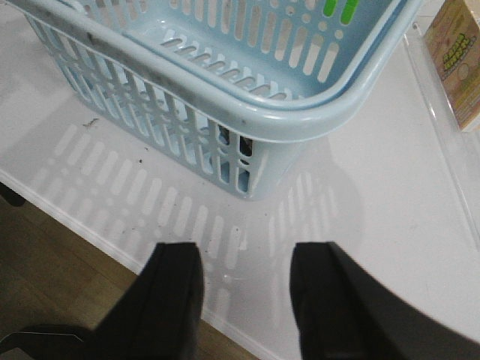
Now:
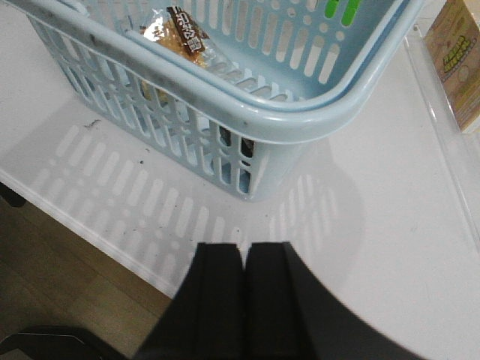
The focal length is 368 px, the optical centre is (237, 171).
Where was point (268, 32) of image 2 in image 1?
[267, 30]
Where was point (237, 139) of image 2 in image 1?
[236, 137]
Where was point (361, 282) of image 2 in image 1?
hidden
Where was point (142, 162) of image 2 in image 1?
[141, 161]
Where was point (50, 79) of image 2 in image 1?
[49, 78]
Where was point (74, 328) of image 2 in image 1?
[74, 327]
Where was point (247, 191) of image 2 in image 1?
[246, 190]
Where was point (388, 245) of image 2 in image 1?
[388, 244]
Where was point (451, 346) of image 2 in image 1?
hidden
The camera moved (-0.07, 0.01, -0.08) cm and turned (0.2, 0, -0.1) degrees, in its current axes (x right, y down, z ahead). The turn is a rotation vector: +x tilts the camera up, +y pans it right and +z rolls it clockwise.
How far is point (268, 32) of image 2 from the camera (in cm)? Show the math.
Same point in image 1: (267, 30)
Lens distortion: small
With the camera's turn undone = (267, 30) rotated by (-0.2, 0, 0.1) degrees = (267, 32)
Disparity in x = 267 - 268 = -1 px, too small to triangulate
Depth ≈ 42.3 cm
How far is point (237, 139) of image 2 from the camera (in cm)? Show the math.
Same point in image 1: (236, 137)
Lens distortion: small
With the camera's turn undone = (236, 137) rotated by (-0.2, 0, 0.1) degrees = (236, 138)
Disparity in x = 236 - 237 = -1 px, too small to triangulate
Depth ≈ 26.7 cm
